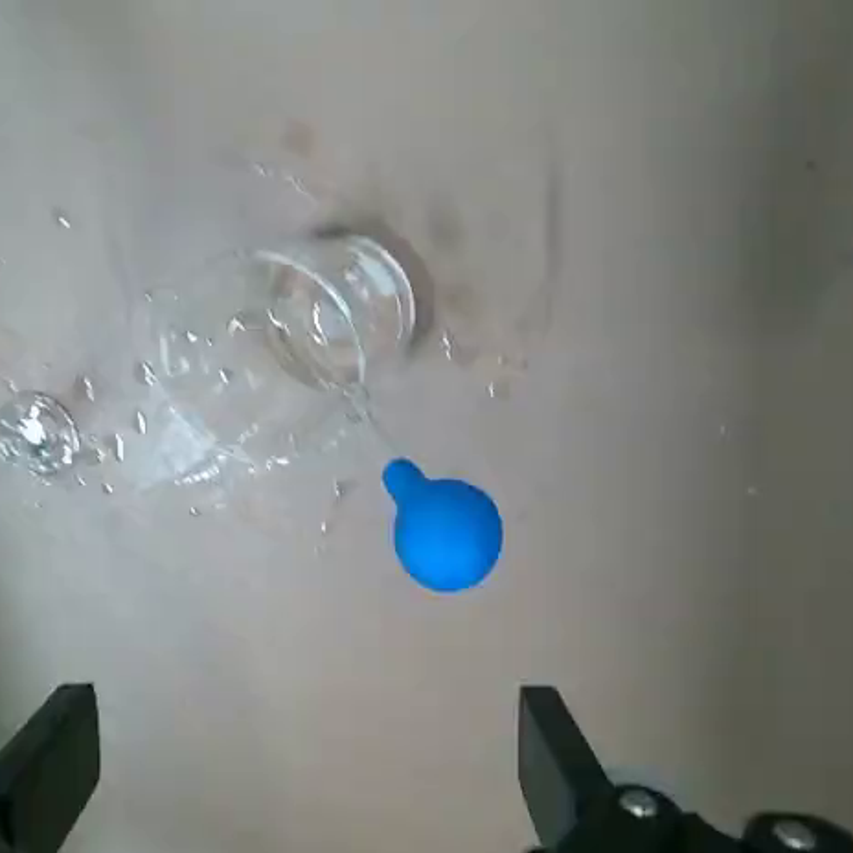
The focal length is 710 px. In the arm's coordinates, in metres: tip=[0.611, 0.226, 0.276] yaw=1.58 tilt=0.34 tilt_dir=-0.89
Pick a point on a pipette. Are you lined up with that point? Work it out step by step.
Pipette: at (447, 534)
Going straight down, the gripper lands at: (389, 547)
Error right in the picture ≈ 0.019 m
Error up in the picture ≈ 0.011 m
Picture right, in the arm's axes = (cos(yaw), sin(yaw)) = (cos(1.58), sin(1.58)) = (-0.009, 1.000)
Picture up, in the arm's axes = (-sin(yaw), cos(yaw)) = (-1.000, -0.009)
Move = error right × picture right + error up × picture up = 0.019 × (-0.009, 1.000) + 0.011 × (-1.000, -0.009) = (-0.011, 0.019) m
New position = tip + move = (0.611, 0.226) + (-0.011, 0.019) = (0.600, 0.245) m
Length of the move = √((-0.011)² + 0.019²) = 0.022 m
Lined up (within 0.02 m)? 0.022 ≥ 0.02, so no
